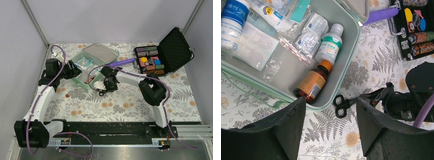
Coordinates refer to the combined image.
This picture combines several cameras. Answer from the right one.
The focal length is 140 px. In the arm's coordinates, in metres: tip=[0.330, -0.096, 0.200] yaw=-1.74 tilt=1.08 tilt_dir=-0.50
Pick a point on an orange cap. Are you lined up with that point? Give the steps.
Orange cap: at (325, 64)
Going straight down, the gripper lands at: (286, 98)
Error right in the image ≈ 0.073 m
Error up in the image ≈ 0.074 m
Image right, in the arm's axes = (cos(yaw), sin(yaw)) = (cos(-1.74), sin(-1.74)) = (-0.168, -0.986)
Image up, in the arm's axes = (-sin(yaw), cos(yaw)) = (0.986, -0.168)
Move = error right × image right + error up × image up = 0.073 × (-0.168, -0.986) + 0.074 × (0.986, -0.168) = (0.061, -0.084) m
New position = tip + move = (0.330, -0.096) + (0.061, -0.084) = (0.391, -0.180) m
Distance to move = √(0.061² + (-0.084)²) = 0.104 m
Lined up (within 0.02 m)? 0.104 ≥ 0.02, so no
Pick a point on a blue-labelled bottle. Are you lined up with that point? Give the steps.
Blue-labelled bottle: at (230, 20)
Going straight down, the gripper lands at: (286, 98)
Error right in the image ≈ -0.105 m
Error up in the image ≈ 0.121 m
Image right, in the arm's axes = (cos(yaw), sin(yaw)) = (cos(-1.74), sin(-1.74)) = (-0.168, -0.986)
Image up, in the arm's axes = (-sin(yaw), cos(yaw)) = (0.986, -0.168)
Move = error right × image right + error up × image up = -0.105 × (-0.168, -0.986) + 0.121 × (0.986, -0.168) = (0.137, 0.083) m
New position = tip + move = (0.330, -0.096) + (0.137, 0.083) = (0.467, -0.013) m
Distance to move = √(0.137² + 0.083²) = 0.160 m
Lined up (within 0.02 m)? 0.160 ≥ 0.02, so no
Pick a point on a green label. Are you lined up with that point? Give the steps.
Green label: at (330, 45)
Going straight down, the gripper lands at: (286, 98)
Error right in the image ≈ 0.078 m
Error up in the image ≈ 0.118 m
Image right, in the arm's axes = (cos(yaw), sin(yaw)) = (cos(-1.74), sin(-1.74)) = (-0.168, -0.986)
Image up, in the arm's axes = (-sin(yaw), cos(yaw)) = (0.986, -0.168)
Move = error right × image right + error up × image up = 0.078 × (-0.168, -0.986) + 0.118 × (0.986, -0.168) = (0.103, -0.097) m
New position = tip + move = (0.330, -0.096) + (0.103, -0.097) = (0.433, -0.193) m
Distance to move = √(0.103² + (-0.097)²) = 0.141 m
Lined up (within 0.02 m)? 0.141 ≥ 0.02, so no
